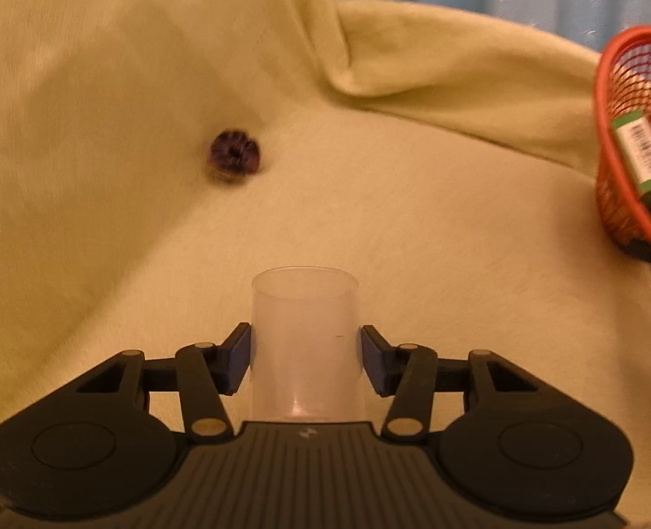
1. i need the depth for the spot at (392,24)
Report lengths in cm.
37.5 cm
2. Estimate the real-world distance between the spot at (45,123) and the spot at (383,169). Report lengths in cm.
33.6 cm
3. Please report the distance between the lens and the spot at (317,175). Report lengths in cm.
35.9 cm
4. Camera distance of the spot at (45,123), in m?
0.149 m
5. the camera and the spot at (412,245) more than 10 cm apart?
yes
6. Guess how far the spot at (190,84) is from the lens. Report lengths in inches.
10.6 in
